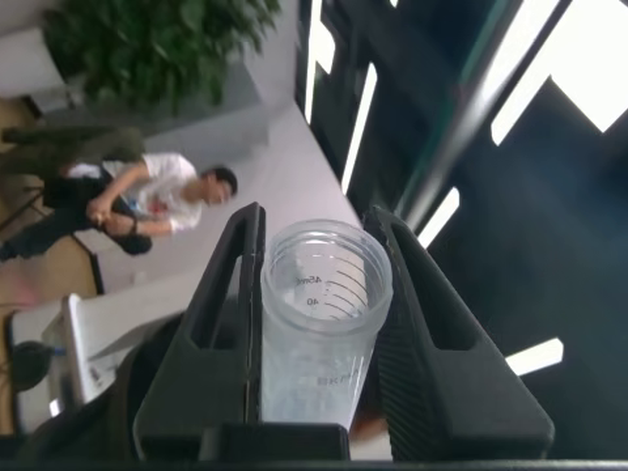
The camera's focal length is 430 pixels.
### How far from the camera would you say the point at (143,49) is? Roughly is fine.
About 254 cm.

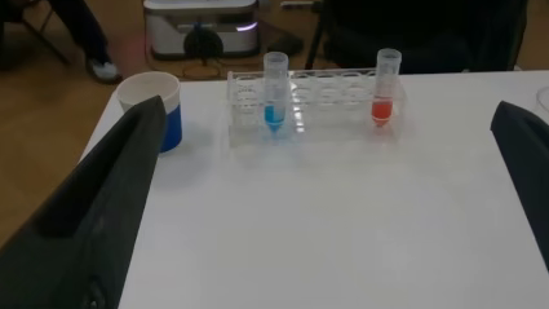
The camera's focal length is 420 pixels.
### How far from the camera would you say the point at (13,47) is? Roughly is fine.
About 235 cm.

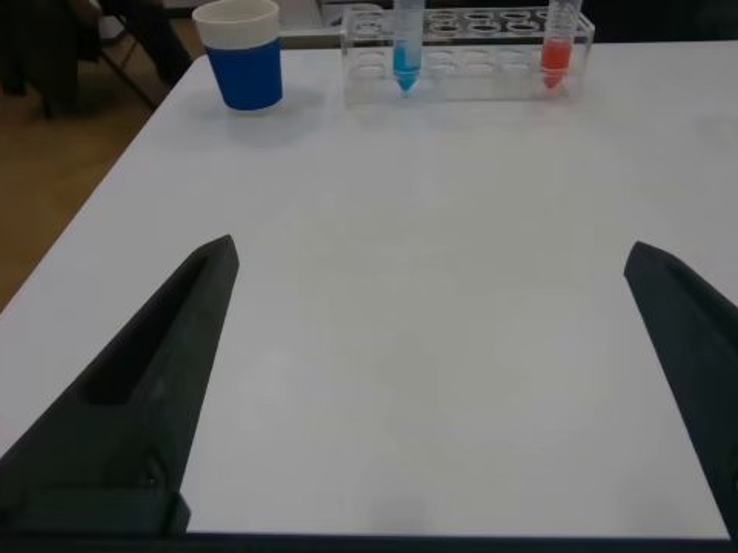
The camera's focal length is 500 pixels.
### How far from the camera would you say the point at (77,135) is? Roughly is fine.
About 202 cm.

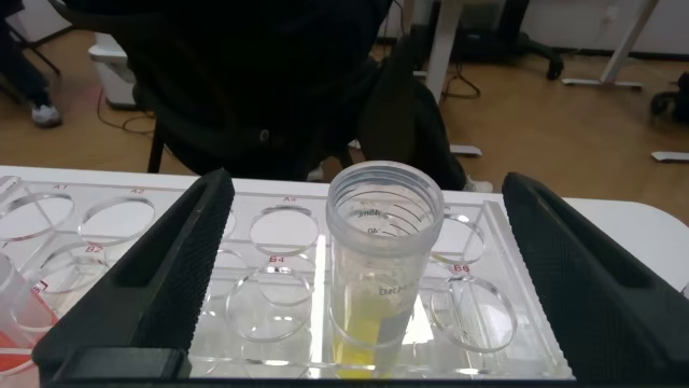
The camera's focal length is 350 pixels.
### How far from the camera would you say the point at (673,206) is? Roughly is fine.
About 144 cm.

